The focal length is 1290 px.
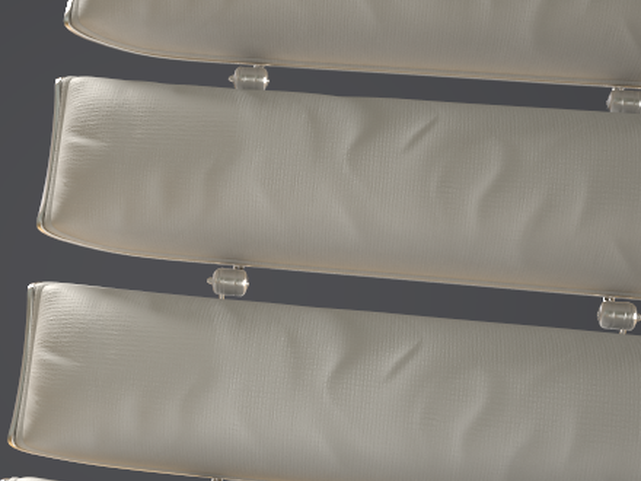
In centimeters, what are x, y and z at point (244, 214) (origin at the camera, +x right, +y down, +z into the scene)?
(-5, -2, 91)

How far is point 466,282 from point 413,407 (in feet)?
0.43

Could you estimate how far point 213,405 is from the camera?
870mm

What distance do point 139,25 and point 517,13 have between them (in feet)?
0.91

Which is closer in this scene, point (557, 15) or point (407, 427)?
point (407, 427)

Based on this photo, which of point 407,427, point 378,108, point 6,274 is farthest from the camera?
point 6,274

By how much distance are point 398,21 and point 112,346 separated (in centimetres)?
31

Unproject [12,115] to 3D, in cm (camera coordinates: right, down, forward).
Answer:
(-33, -13, 137)

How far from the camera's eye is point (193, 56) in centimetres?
100

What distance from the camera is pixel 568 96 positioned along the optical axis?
1442 millimetres

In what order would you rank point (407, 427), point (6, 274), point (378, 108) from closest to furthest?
point (407, 427) < point (378, 108) < point (6, 274)

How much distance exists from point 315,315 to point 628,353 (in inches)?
8.3

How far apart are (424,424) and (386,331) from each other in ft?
0.23

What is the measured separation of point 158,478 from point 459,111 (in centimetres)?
69

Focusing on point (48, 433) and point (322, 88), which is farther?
point (322, 88)

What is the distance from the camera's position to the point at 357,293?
1.44 m

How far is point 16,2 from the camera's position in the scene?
1350 millimetres

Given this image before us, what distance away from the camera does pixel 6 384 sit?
1.41 metres

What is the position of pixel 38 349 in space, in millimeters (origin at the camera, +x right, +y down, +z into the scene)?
(-201, 78, 906)

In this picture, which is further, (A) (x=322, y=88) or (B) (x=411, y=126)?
(A) (x=322, y=88)

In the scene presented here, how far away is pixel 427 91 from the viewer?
1421 millimetres

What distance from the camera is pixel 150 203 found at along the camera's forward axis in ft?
3.00

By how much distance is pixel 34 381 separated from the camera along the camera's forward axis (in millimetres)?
902
